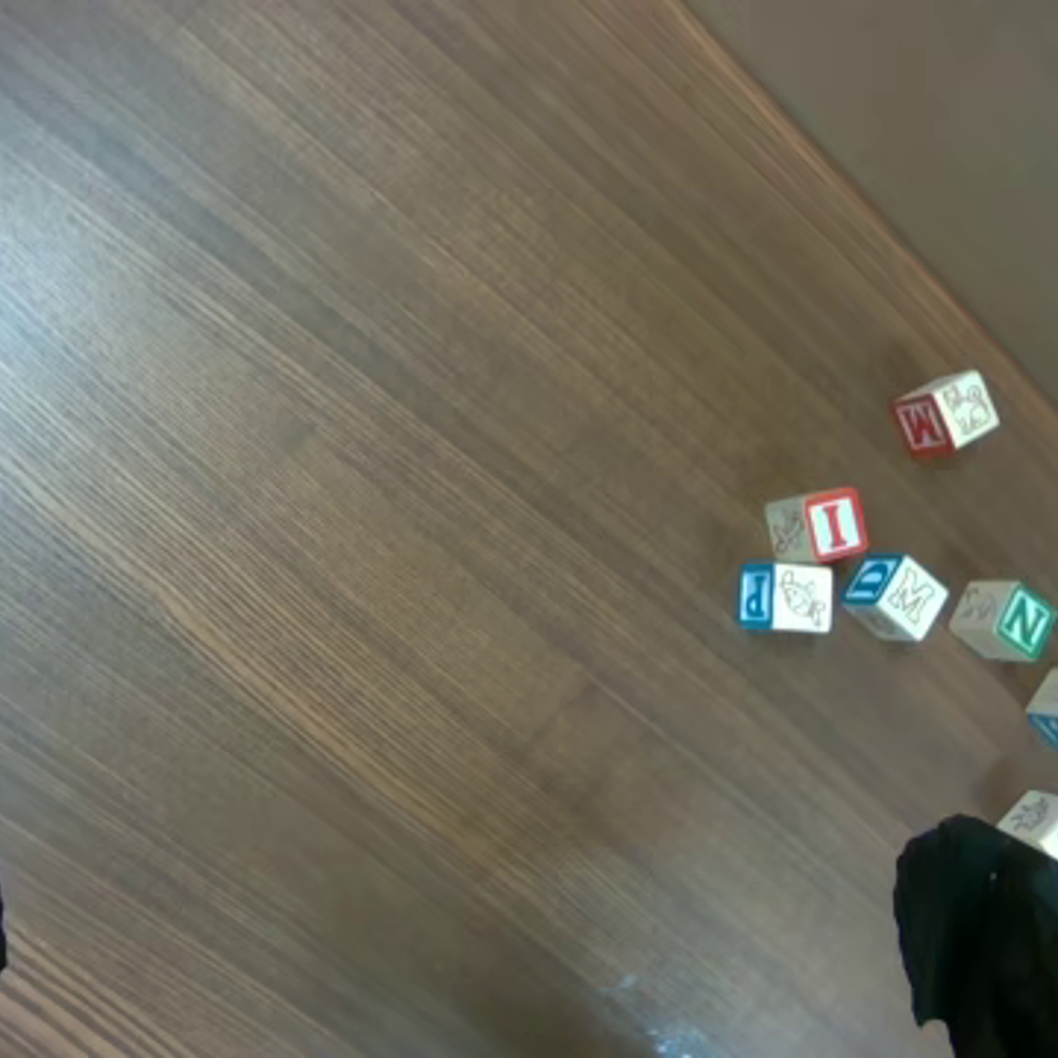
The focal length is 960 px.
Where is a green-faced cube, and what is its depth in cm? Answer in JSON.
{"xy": [1003, 618], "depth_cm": 46.1}
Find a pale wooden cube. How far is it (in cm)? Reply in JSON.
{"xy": [1047, 821], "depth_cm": 46.9}
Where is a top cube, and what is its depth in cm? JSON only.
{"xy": [944, 412], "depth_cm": 45.9}
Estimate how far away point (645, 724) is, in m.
0.438
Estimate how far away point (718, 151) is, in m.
0.474
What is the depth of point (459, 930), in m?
0.408
